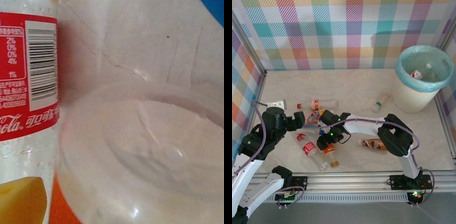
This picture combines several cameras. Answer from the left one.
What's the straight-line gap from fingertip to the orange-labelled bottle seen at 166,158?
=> 1.3 cm.
